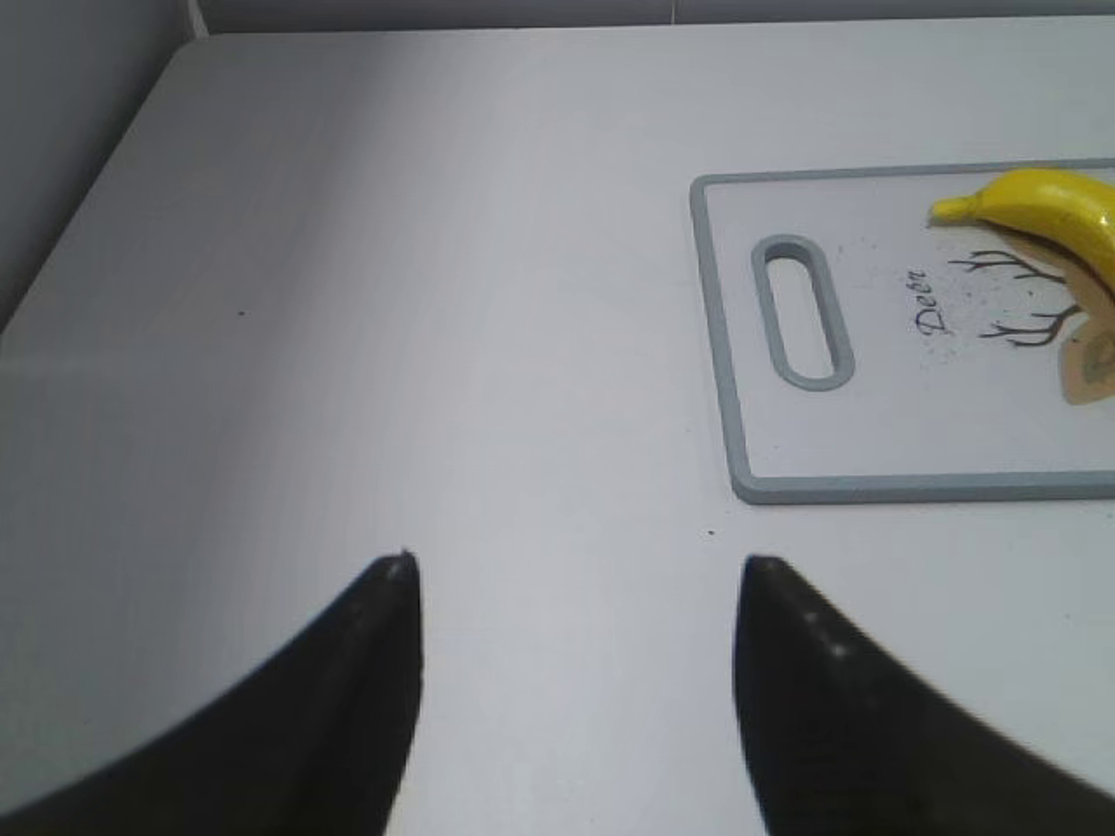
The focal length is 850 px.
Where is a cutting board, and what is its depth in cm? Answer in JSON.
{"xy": [934, 401], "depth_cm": 41.0}
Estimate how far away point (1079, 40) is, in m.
0.61
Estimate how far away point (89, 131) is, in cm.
57.0
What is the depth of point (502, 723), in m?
0.33
